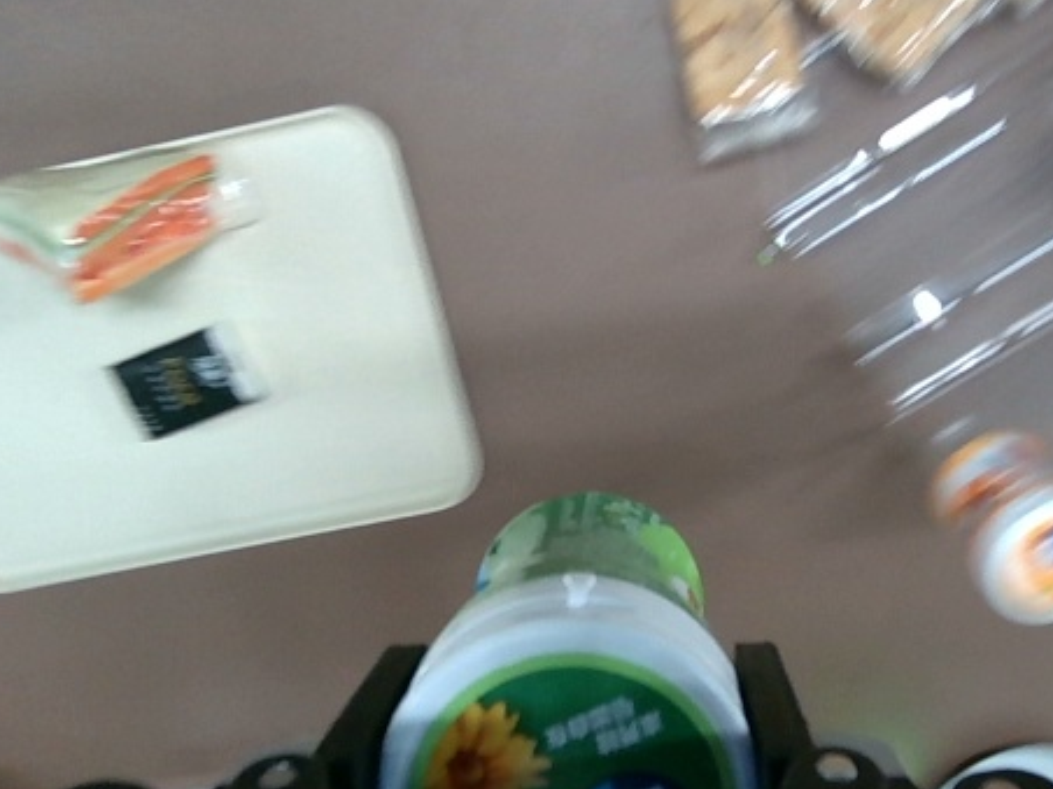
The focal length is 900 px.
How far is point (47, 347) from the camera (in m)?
0.579
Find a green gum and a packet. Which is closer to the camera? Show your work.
Green gum: at (567, 734), depth ~ 12.0 cm
Packet: at (178, 380), depth ~ 57.5 cm
Compare the depths: 12.0 < 57.5
Answer: green gum
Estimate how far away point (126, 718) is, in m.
0.654
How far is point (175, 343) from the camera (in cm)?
57.1
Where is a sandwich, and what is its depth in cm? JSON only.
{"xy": [122, 217], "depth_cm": 48.7}
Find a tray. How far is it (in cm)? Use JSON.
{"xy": [306, 345], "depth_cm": 58.0}
